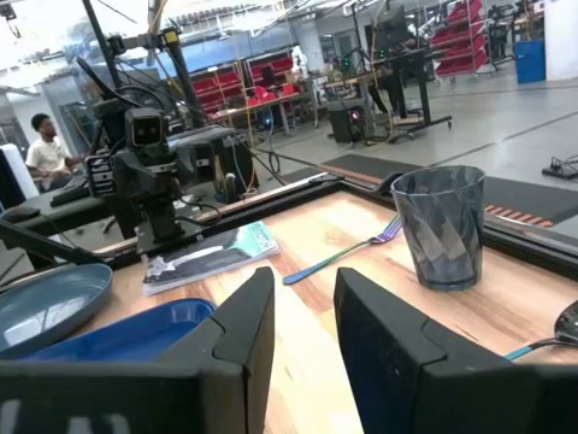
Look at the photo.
> Depth of point column 175, row 339 from the viewer?
The camera is separated from point column 175, row 339 by 0.45 metres.
> What depth would a depth sensor at the camera report for point column 81, row 228?
Point column 81, row 228 appears at a camera distance of 1.24 metres.
> Judging by depth only, is point column 306, row 192 nearer to the viewer than point column 500, row 174? Answer yes or no.
Yes.
> Estimate the true distance between point column 464, row 157 and point column 483, row 72.
Measured point to point, point column 464, row 157 and point column 483, row 72 are 2.54 metres apart.
> I want to know how far point column 464, row 157 is from the camera.
The depth of point column 464, row 157 is 3.72 metres.
> Of point column 483, row 72 and point column 49, row 277, is the latter farther from the camera? Answer yes or no.
No.
